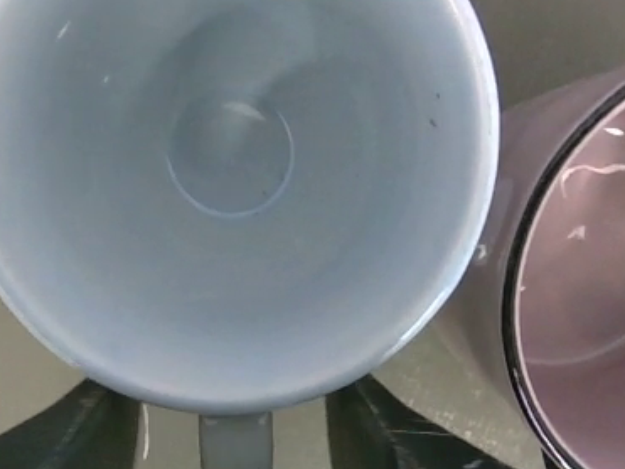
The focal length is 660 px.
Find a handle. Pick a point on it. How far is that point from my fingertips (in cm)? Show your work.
Where the fingertips would meet: at (230, 371), depth: about 14.9 cm
Handle: at (235, 452), depth: about 12.2 cm
Ahead = object depth - fingertip depth = 12.2 - 14.9 = -2.7 cm
Right of the fingertips: about 0.1 cm
Down from the fingertips: about 1.2 cm
Distance = sqrt(ahead^2 + right^2 + down^2) = sqrt((-2.7)^2 + 0.1^2 + 1.2^2) = 3.0 cm
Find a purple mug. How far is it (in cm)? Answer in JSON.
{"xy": [624, 284], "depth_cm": 19.6}
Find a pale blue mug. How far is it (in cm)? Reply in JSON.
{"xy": [218, 150], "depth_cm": 14.0}
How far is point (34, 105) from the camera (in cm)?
10.9
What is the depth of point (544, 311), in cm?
19.8
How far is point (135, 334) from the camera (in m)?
0.11
